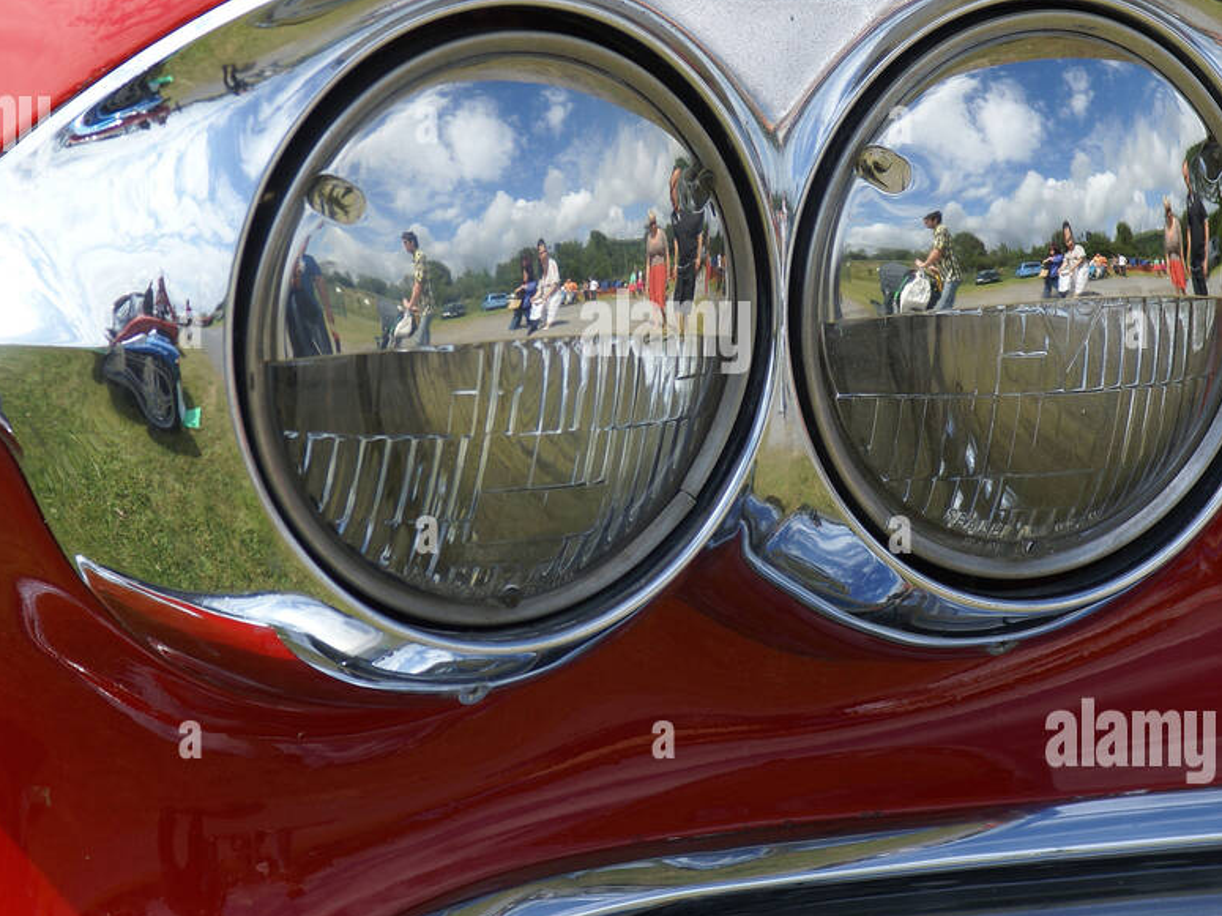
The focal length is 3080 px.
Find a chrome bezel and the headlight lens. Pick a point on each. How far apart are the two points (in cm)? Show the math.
Chrome bezel: at (732, 407), depth ~ 79.6 cm
Headlight lens: at (500, 335), depth ~ 74.3 cm
Offset in the image plane ~ 6.0 cm
Depth offset = 79.6 - 74.3 = 5.3 cm
Straight-line distance = sqrt(offset in the image plane**2 + depth offset**2) = sqrt(6.0**2 + 5.3**2) = 8.0 cm
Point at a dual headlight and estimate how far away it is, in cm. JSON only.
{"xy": [642, 320], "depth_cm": 76.8}
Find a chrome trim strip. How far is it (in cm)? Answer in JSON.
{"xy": [822, 869], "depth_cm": 86.2}
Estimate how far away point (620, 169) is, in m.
0.77
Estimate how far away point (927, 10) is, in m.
0.81
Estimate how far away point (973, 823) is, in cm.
88.0
